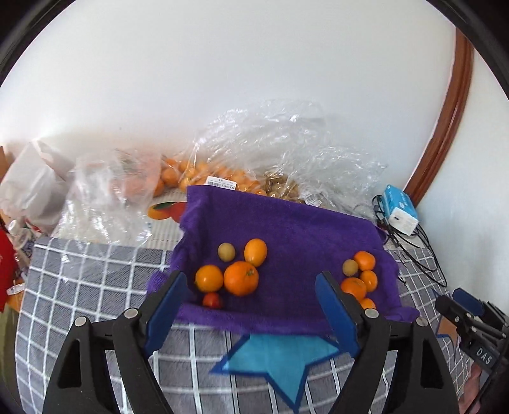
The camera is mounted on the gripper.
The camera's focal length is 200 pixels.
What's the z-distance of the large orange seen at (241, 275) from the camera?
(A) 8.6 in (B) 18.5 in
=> (A) 8.6 in
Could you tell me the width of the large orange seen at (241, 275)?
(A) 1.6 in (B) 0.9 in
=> (A) 1.6 in
